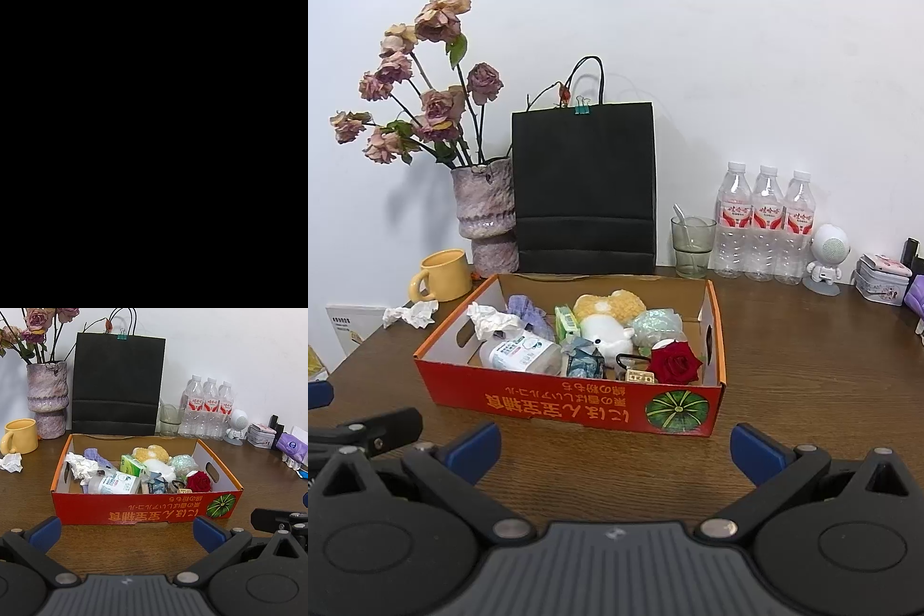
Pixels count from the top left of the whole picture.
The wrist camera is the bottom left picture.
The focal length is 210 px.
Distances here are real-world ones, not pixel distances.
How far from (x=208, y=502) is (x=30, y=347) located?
23.62 inches

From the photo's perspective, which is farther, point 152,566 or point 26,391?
point 26,391

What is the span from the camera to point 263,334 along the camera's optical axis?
0.65 m

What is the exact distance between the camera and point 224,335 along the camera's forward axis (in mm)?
636

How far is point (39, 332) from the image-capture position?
36.4cm

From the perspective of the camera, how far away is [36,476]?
421 millimetres

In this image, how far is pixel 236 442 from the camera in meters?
0.79

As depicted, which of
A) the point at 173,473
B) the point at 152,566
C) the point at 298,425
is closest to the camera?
the point at 152,566

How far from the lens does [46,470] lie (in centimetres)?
44.7

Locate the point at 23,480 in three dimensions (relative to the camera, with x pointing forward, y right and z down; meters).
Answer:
(0.398, -0.289, 0.042)

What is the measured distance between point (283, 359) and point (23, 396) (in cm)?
107.5

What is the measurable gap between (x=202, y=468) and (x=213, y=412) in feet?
0.98

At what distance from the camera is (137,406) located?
0.60 meters

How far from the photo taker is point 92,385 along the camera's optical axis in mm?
545

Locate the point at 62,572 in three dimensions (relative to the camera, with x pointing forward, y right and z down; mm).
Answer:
(58, -30, 38)

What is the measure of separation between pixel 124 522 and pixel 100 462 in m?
0.18

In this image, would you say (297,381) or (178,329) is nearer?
(178,329)

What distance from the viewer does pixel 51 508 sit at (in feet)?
1.14

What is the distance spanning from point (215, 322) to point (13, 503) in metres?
0.82

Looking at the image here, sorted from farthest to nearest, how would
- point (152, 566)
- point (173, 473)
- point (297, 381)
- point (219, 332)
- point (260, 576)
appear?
point (297, 381)
point (219, 332)
point (173, 473)
point (152, 566)
point (260, 576)

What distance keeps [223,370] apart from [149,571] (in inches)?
28.20

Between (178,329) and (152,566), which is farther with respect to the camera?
(178,329)

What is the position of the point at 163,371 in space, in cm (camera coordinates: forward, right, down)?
(67.5, 4.0, -31.2)
